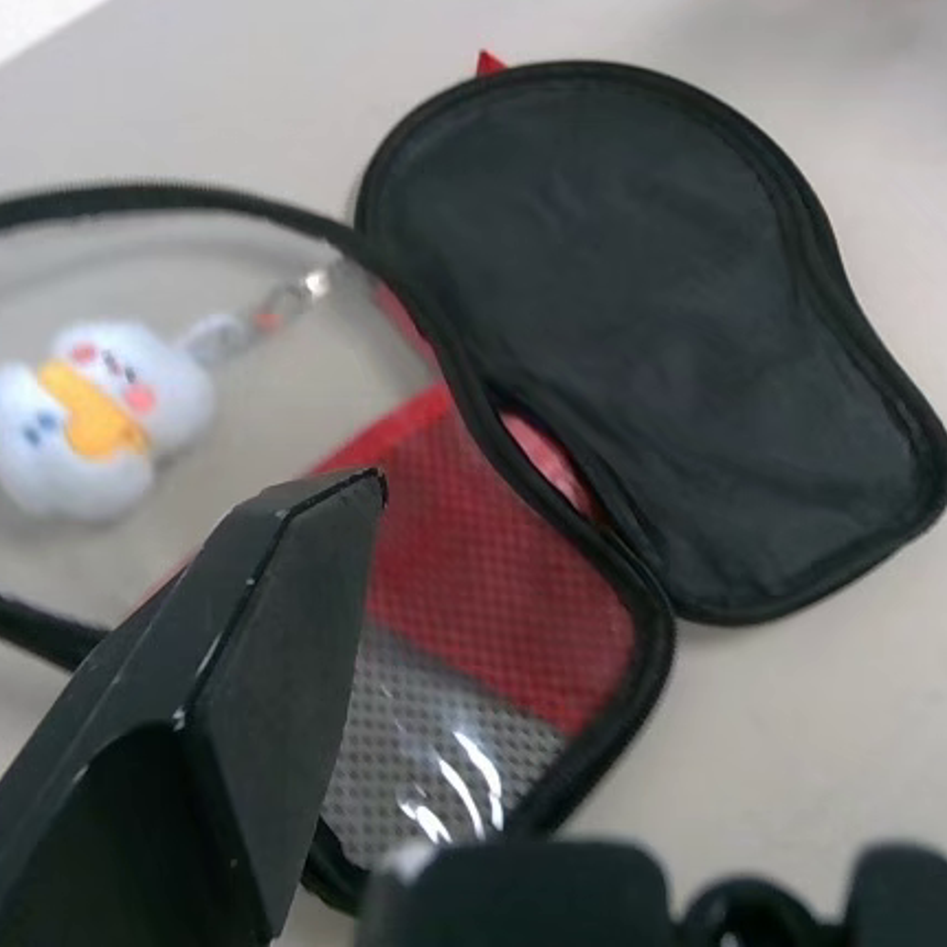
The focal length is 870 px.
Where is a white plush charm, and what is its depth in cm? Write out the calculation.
Location: (75, 429)
Edges: (42, 368), (152, 478)
Apparent span = √((152 − 42)² + (478 − 368)²) = 156 px
Actual span ≈ 3.9 cm
Depth = focal length × actual span ÷ apparent span = 870 × 3.9 ÷ 156 = 21.8 cm
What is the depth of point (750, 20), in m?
0.396
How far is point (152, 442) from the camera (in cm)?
23.7
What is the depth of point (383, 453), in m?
0.250
